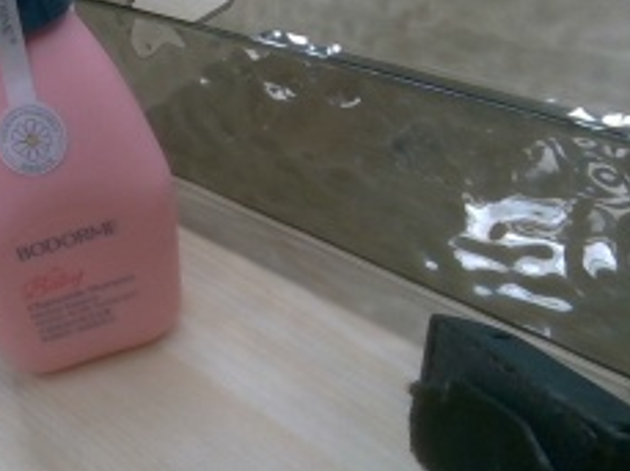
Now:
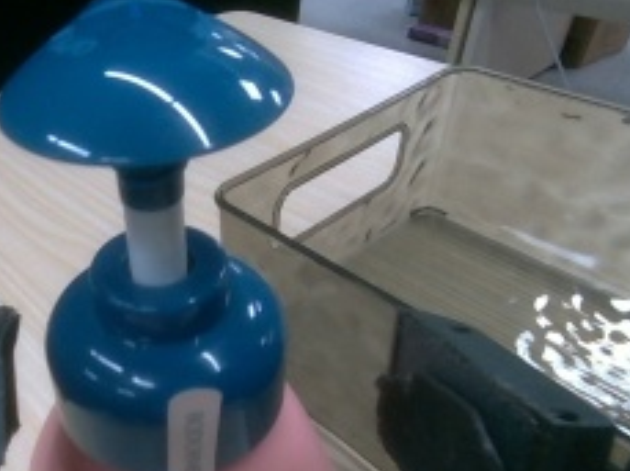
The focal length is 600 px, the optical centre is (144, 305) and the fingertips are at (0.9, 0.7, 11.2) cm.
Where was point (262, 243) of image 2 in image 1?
[115, 22]
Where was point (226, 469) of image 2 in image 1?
[32, 37]
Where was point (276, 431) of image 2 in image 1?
[66, 25]
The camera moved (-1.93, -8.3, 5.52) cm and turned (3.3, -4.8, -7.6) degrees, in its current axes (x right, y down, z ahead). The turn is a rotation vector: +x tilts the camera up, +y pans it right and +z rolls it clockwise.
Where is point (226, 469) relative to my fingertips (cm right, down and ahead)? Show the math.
Match in image 1: (32, 37)
Lens distortion: small
Without the rotation = (32, 37) rotated by (-3.3, 4.8, 7.6) degrees = (118, 71)
Disparity in y = 71 − 469 = -398 px
Pixels from centre = 71 − 305 = -234 px
Depth = (focal length × move down − pixels from centre × move ahead) ÷ disparity = (600 × (-8.3) − (-234) × 5.52) ÷ (-398) = (-4980 − (-1291.68)) ÷ (-398) = -3688.32 ÷ (-398) = 9.3 cm
Right of the camera = (x − centre x) × depth ÷ focal length = (226 − 144) × 9.3 ÷ 600 = 1.3 cm
Down from the camera = (y − centre y) × depth ÷ focal length = (469 − 305) × 9.3 ÷ 600 = 2.5 cm
Offset = (right, down, depth) − fingertips = (1.3, 2.5, 9.3) − (0.9, 0.7, 11.2) = (0.4, 1.8, -1.9) cm
Between the fingers? maybe
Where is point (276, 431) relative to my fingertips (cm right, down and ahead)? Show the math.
Match in image 1: (66, 25)
Lens distortion: small
Without the rotation = (66, 25) rotated by (-3.3, 4.8, 7.6) degrees = (152, 63)
Disparity in y = 63 − 431 = -368 px
Pixels from centre = 63 − 305 = -242 px
Depth = (focal length × move down − pixels from centre × move ahead) ÷ disparity = (600 × (-8.3) − (-242) × 5.52) ÷ (-368) = (-4980 − (-1335.84)) ÷ (-368) = -3644.16 ÷ (-368) = 9.9 cm
Right of the camera = (x − centre x) × depth ÷ focal length = (276 − 144) × 9.9 ÷ 600 = 2.2 cm
Down from the camera = (y − centre y) × depth ÷ focal length = (431 − 305) × 9.9 ÷ 600 = 2.1 cm
Offset = (right, down, depth) − fingertips = (2.2, 2.1, 9.9) − (0.9, 0.7, 11.2) = (1.3, 1.4, -1.3) cm
Between the fingers? yes
